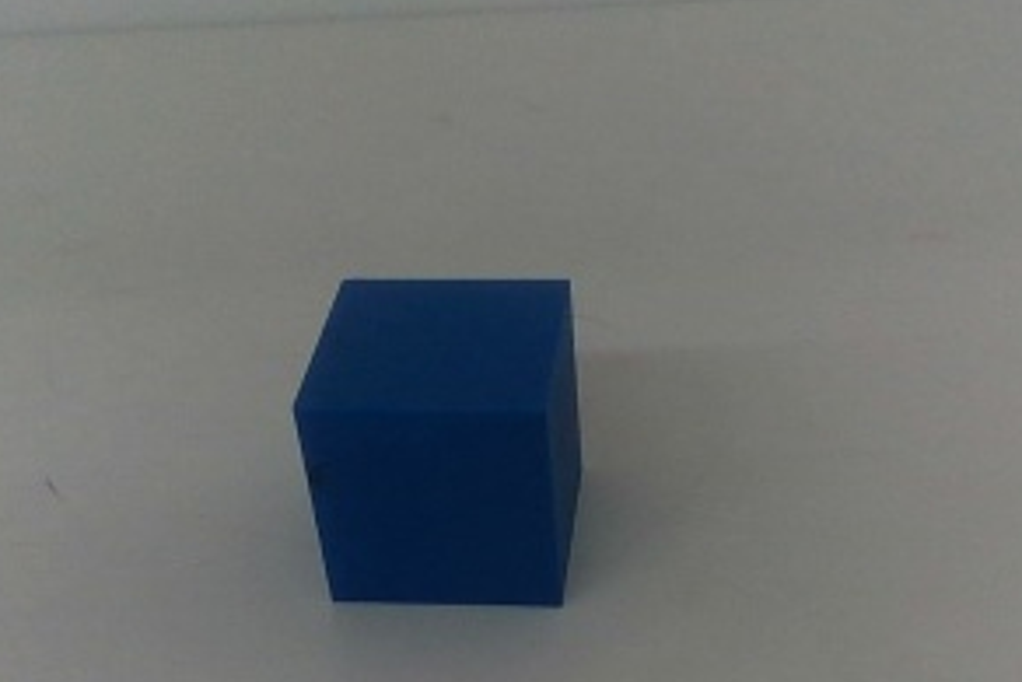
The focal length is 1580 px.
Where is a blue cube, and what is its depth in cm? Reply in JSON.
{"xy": [439, 438], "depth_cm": 30.9}
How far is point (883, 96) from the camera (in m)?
0.524
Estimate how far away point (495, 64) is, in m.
0.569
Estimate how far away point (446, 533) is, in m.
0.324
